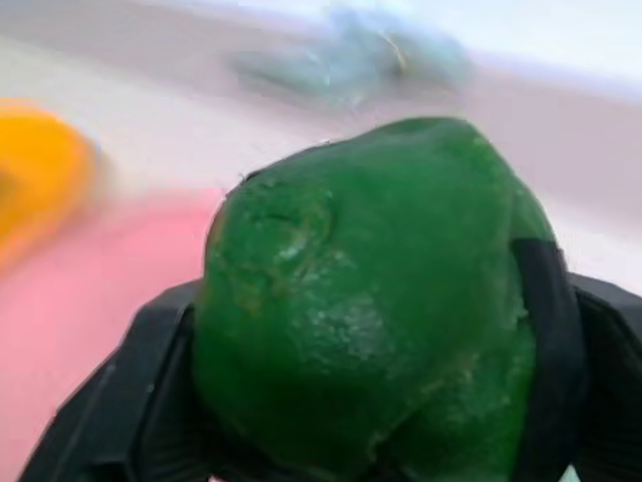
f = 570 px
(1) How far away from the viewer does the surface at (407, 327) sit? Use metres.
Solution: 0.061 metres.
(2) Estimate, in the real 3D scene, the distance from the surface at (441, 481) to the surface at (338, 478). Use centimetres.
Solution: 1.2 centimetres.
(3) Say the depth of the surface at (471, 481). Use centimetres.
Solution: 6.4 centimetres.
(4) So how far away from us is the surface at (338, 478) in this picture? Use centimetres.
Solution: 6.5 centimetres.
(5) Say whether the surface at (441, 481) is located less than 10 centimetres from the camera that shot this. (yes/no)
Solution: Yes.
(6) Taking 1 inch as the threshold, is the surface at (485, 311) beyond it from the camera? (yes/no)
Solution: Yes.
